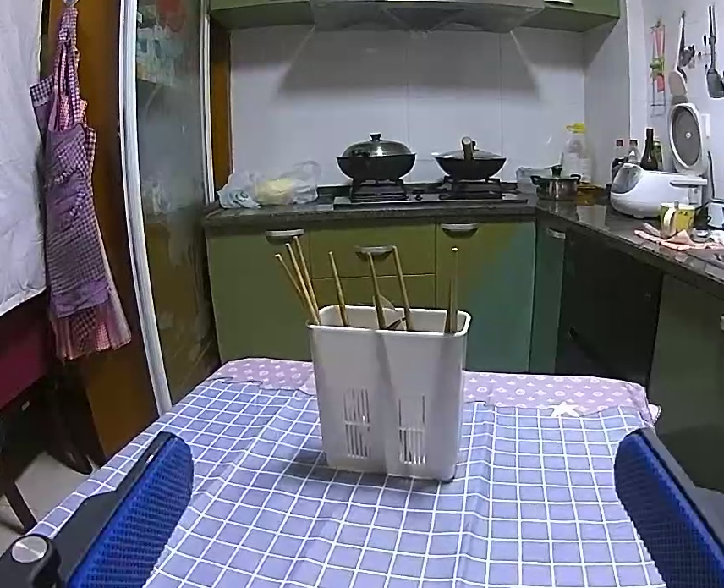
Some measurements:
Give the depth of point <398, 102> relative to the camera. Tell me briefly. Point <398, 102> is at a depth of 2300 millimeters.
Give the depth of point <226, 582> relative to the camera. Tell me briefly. Point <226, 582> is at a depth of 360 millimeters.
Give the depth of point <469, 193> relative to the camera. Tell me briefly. Point <469, 193> is at a depth of 2067 millimeters.
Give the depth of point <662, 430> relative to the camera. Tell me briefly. Point <662, 430> is at a depth of 1073 millimeters.
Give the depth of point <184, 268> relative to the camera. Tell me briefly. Point <184, 268> is at a depth of 1770 millimeters.
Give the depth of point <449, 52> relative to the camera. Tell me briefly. Point <449, 52> is at a depth of 2242 millimeters.
